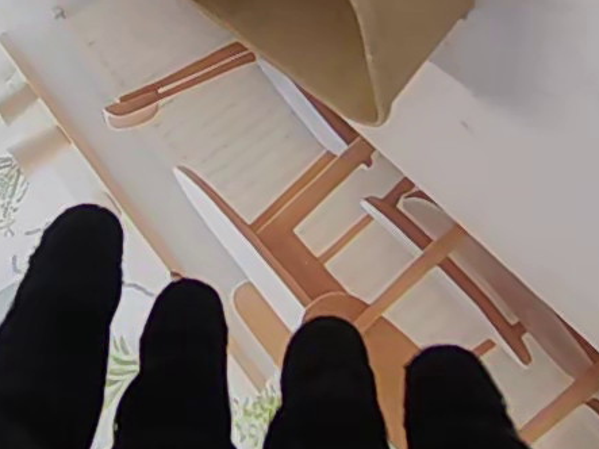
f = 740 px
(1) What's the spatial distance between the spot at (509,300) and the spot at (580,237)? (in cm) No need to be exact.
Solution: About 21 centimeters
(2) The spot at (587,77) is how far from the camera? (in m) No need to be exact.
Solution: About 0.26 meters
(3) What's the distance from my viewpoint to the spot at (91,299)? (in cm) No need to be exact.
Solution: About 11 centimeters
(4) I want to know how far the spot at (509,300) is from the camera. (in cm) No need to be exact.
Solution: About 56 centimeters
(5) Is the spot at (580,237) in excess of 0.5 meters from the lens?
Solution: No
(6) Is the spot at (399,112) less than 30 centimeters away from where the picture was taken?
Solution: No
